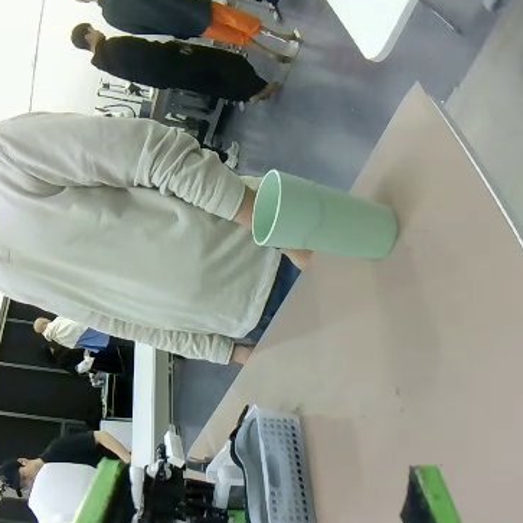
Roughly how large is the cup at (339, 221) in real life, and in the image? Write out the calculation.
Real span ≈ 17.2 cm
Endpoints: (254, 205), (396, 233)
Span in pixels = √((396 − 254)² + (233 − 205)²) = 145 px
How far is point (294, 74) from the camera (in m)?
3.570
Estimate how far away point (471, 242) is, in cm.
47.1
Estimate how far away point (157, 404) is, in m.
2.360
